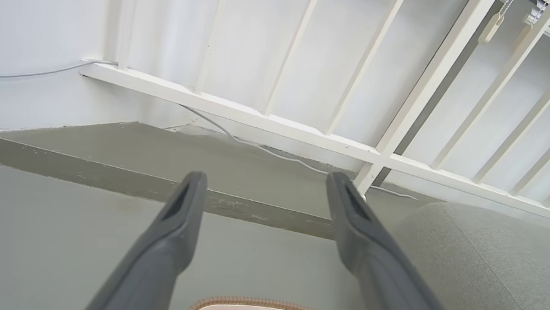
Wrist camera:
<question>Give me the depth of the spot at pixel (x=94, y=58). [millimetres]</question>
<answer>705 mm</answer>
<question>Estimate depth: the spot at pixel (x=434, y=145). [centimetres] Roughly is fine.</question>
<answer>117 cm</answer>
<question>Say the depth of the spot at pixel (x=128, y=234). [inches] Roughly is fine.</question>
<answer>26 in</answer>
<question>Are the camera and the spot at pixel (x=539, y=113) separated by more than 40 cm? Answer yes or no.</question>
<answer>yes</answer>
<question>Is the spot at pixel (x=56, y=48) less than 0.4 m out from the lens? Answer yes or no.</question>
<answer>no</answer>
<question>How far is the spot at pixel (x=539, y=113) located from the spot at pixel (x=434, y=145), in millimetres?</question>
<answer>321 mm</answer>
